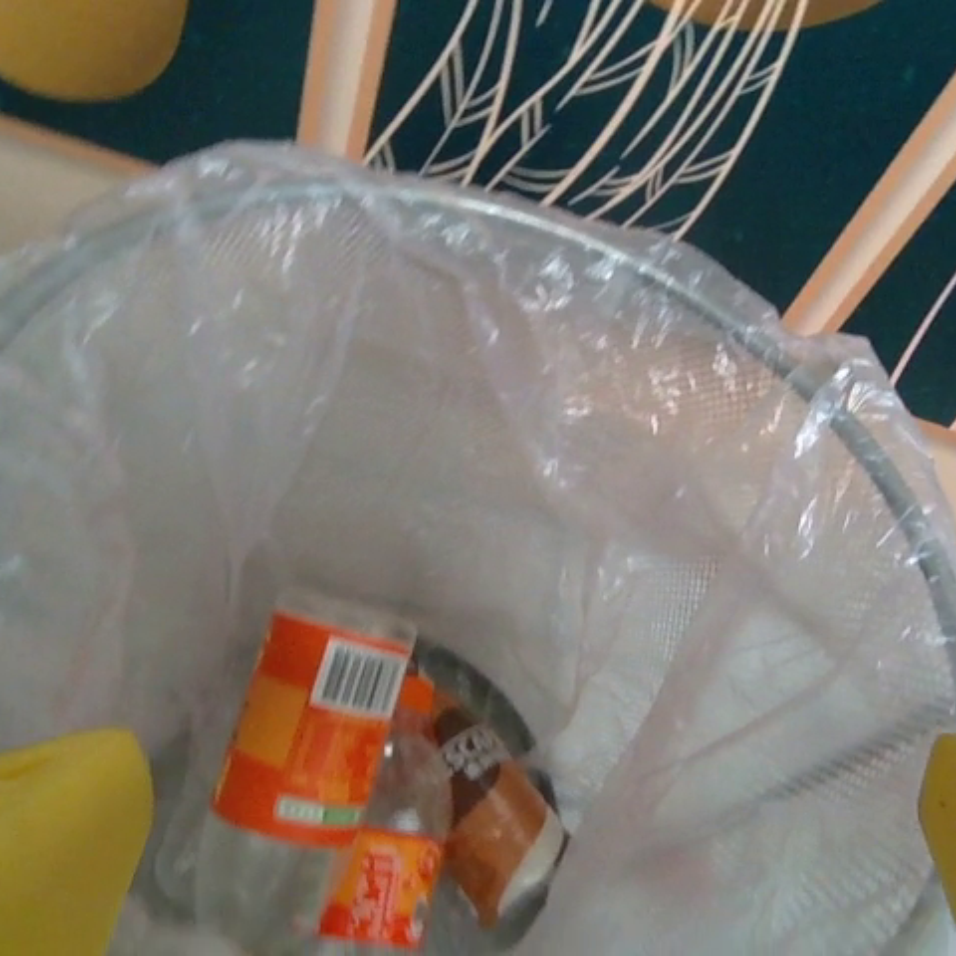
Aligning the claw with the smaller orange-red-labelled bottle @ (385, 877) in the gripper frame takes 5.8 cm to the left and 20.9 cm down.
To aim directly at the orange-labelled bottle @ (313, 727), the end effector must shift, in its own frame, down.
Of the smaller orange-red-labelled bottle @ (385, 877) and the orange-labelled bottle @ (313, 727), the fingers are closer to the orange-labelled bottle.
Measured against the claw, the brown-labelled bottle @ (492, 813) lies left.
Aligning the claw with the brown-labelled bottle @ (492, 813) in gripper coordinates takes 1.7 cm to the left and 22.8 cm down.
